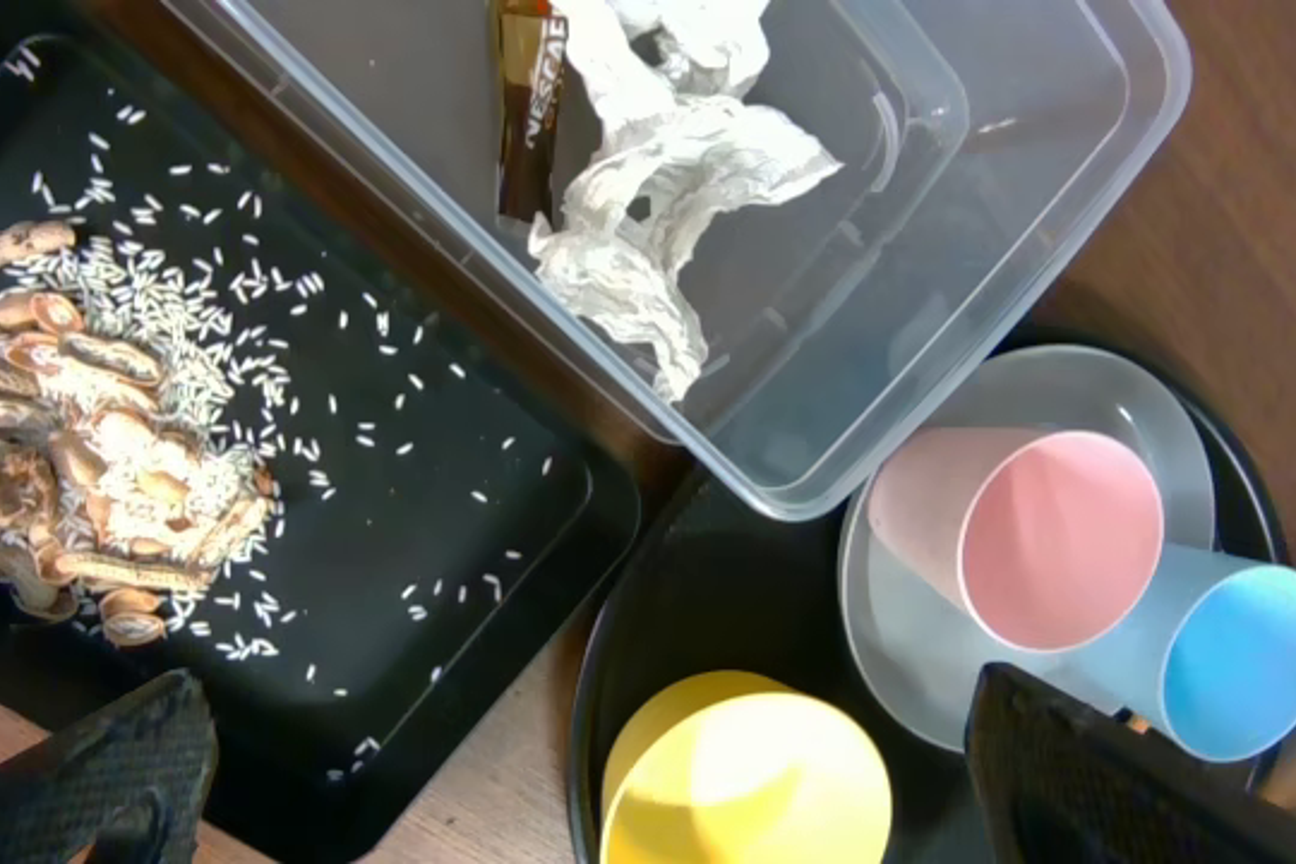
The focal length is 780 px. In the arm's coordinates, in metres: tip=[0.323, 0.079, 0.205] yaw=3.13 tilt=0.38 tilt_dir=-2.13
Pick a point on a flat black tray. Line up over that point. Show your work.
Flat black tray: at (454, 481)
Spot straight below the gripper: (483, 448)
Error right in the image ~ -0.012 m
Error up in the image ~ -0.012 m
Image right, in the arm's axes = (cos(yaw), sin(yaw)) = (cos(3.13), sin(3.13)) = (-1.000, 0.012)
Image up, in the arm's axes = (-sin(yaw), cos(yaw)) = (-0.012, -1.000)
Move = error right * image right + error up * image up = -0.012 * (-1.000, 0.012) + (-0.012) * (-0.012, -1.000) = (0.012, 0.012) m
Target = tip + move = (0.323, 0.079) + (0.012, 0.012) = (0.335, 0.091) m
Length of the move = sqrt(0.012**2 + 0.012**2) = 0.017 m
Already lined up (within 0.02 m)? 0.017 < 0.02, so yes
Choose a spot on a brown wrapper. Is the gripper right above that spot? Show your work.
Brown wrapper: at (524, 109)
Spot straight below the gripper: (483, 448)
Error right in the image ~ 0.011 m
Error up in the image ~ 0.117 m
Image right, in the arm's axes = (cos(yaw), sin(yaw)) = (cos(3.13), sin(3.13)) = (-1.000, 0.012)
Image up, in the arm's axes = (-sin(yaw), cos(yaw)) = (-0.012, -1.000)
Move = error right * image right + error up * image up = 0.011 * (-1.000, 0.012) + 0.117 * (-0.012, -1.000) = (-0.012, -0.117) m
Target = tip + move = (0.323, 0.079) + (-0.012, -0.117) = (0.311, -0.038) m
Length of the move = sqrt((-0.012)**2 + (-0.117)**2) = 0.118 m
Lined up (within 0.02 m)? 0.118 >= 0.02, so no
